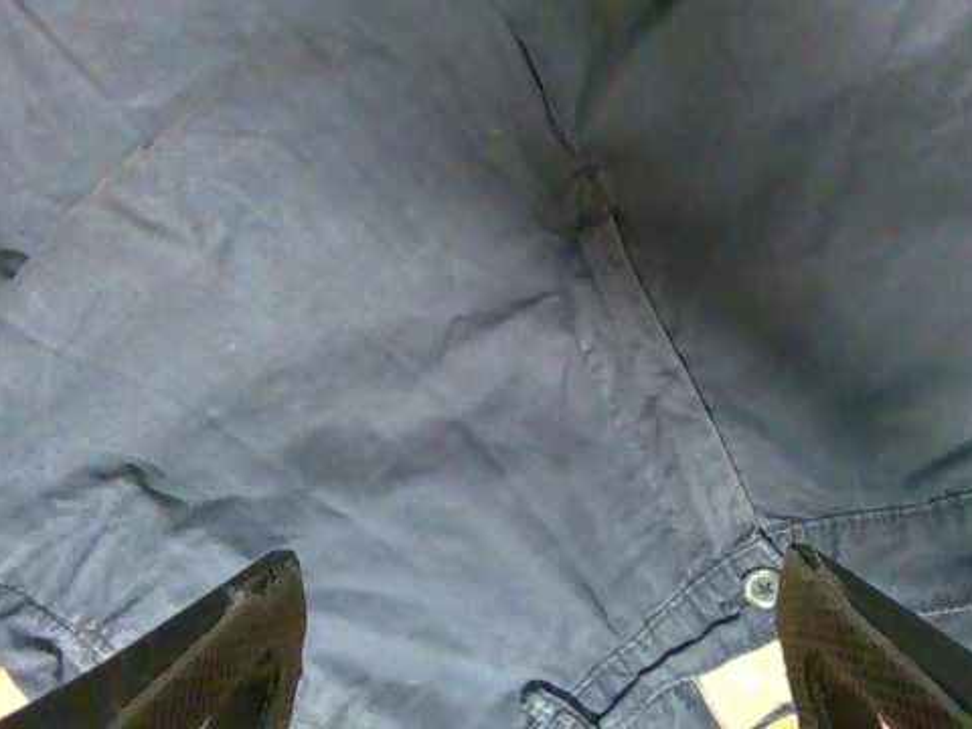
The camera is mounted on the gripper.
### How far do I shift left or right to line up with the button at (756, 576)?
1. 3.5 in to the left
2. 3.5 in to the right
2

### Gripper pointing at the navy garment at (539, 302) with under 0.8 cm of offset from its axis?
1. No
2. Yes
1

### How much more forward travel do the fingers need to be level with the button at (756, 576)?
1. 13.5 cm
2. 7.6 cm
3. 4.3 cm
1

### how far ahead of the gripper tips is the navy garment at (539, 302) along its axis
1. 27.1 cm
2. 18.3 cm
2

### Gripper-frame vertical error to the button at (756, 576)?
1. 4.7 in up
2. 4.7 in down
2

